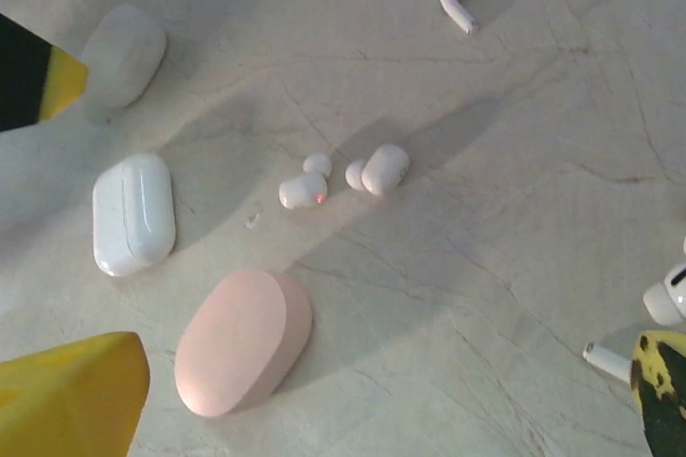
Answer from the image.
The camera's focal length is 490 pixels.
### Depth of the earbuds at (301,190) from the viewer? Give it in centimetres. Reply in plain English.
21 centimetres, roughly.

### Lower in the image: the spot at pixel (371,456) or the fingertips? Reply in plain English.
The spot at pixel (371,456) is lower in the image.

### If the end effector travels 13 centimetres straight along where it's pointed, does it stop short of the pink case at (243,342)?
no

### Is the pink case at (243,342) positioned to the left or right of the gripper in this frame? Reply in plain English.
Left, as far as I can tell.

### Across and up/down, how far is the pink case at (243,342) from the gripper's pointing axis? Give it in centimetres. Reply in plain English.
It's 5 centimetres to the left and 7 centimetres down in the gripper's frame.

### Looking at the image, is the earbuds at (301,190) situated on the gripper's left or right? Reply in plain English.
I'm going with left.

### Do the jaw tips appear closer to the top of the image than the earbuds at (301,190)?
No.

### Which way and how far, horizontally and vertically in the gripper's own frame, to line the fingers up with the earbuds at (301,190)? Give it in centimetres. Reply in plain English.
In the gripper's own frame, pointing the fingers straight at the earbuds at (301,190) calls for a shift of 4 centimetres to the left and 3 centimetres down.

